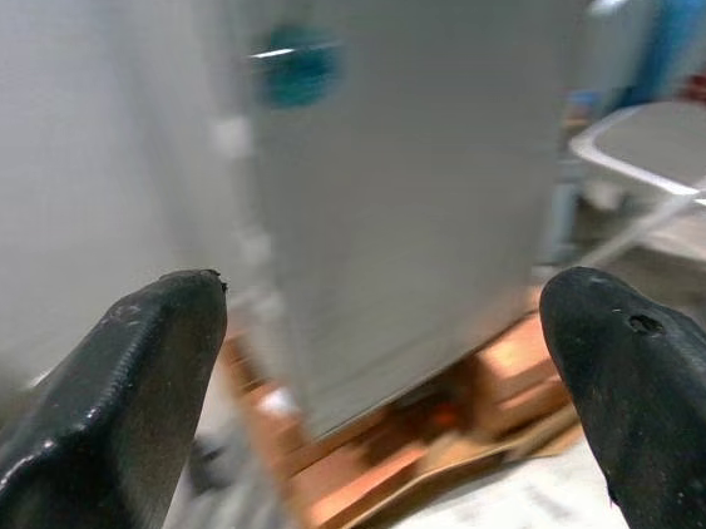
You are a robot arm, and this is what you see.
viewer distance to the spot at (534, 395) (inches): 34.7
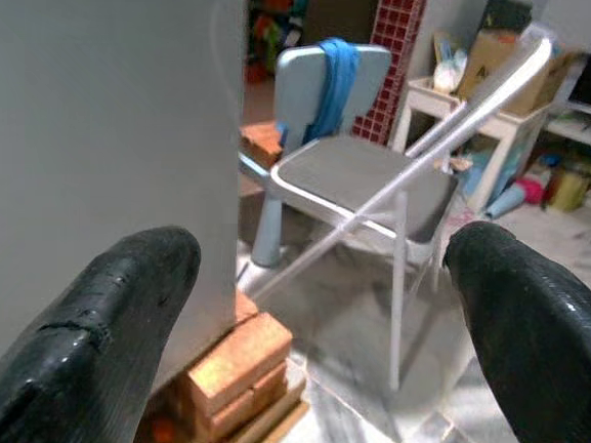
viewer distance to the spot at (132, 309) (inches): 2.7
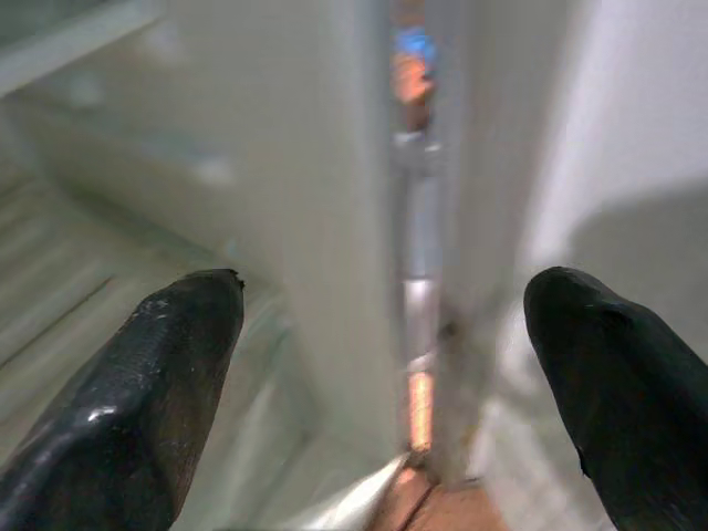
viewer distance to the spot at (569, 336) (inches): 3.2
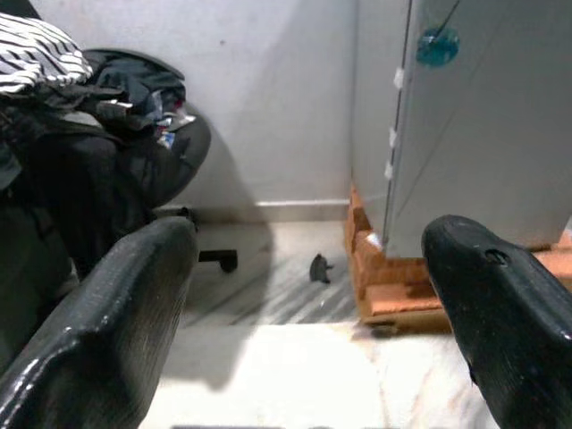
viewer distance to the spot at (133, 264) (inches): 2.7
